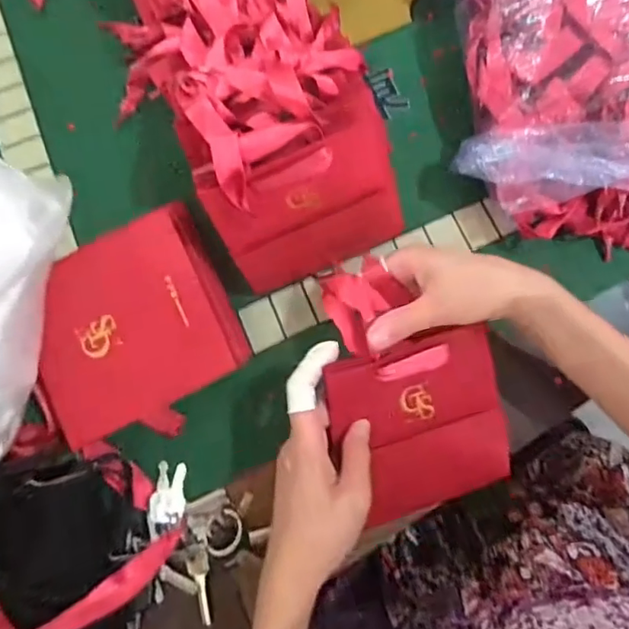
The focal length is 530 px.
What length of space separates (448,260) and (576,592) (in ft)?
0.729

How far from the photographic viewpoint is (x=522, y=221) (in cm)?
44.1

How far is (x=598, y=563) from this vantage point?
39.1 cm

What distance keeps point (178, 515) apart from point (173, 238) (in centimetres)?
21.7

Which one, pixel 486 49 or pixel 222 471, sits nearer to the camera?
pixel 486 49

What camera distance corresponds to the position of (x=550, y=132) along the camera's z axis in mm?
401

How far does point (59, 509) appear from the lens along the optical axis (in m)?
0.469

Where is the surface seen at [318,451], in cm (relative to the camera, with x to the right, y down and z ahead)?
(0.6, 8.5, 39.0)

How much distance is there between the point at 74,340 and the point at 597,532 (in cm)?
43.5

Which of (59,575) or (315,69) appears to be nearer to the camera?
(315,69)

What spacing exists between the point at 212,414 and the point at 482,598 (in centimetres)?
24.2

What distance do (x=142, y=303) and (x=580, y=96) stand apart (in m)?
0.393

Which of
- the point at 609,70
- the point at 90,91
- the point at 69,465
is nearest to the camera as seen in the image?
the point at 609,70

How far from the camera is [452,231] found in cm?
48.2

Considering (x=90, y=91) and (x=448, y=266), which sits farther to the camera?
(x=90, y=91)

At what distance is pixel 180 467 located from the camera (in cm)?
48.7

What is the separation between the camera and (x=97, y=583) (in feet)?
1.487

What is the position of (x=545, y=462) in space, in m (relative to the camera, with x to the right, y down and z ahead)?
(0.224, 0.133, 0.532)

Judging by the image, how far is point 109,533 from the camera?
47.4cm

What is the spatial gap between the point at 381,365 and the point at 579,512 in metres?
0.217

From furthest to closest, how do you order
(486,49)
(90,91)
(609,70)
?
(90,91) → (486,49) → (609,70)

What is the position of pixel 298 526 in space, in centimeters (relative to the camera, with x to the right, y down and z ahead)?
(-0.6, 12.7, 38.3)

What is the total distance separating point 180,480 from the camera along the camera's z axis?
0.486 m
